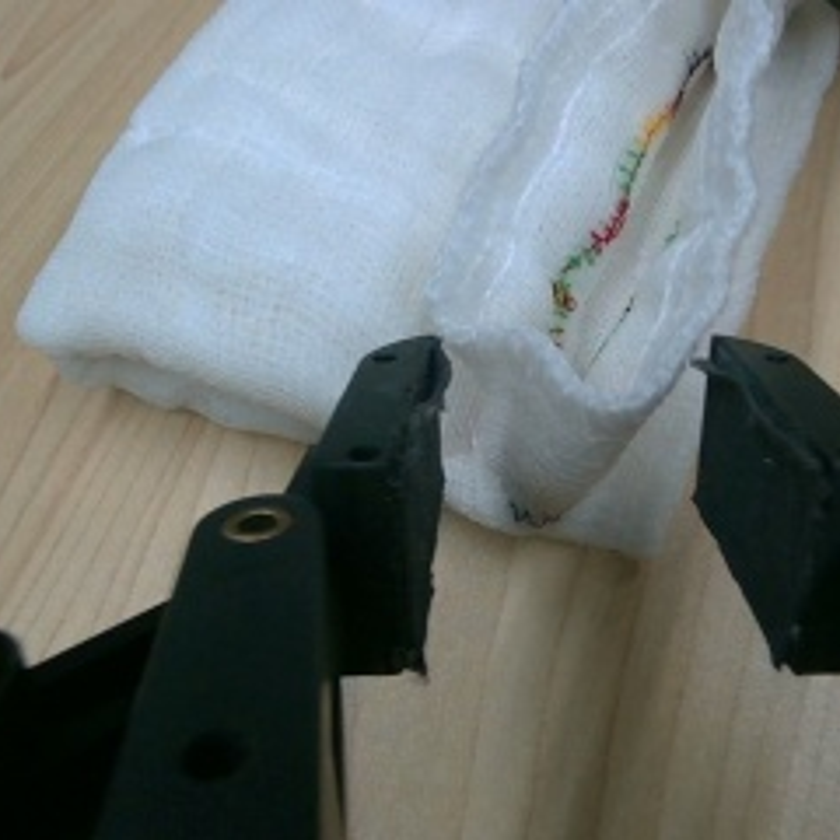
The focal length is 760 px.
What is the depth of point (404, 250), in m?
0.127
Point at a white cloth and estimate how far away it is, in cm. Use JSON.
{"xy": [488, 173], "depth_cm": 12.8}
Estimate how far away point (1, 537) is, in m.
0.145
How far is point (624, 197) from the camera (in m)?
0.132
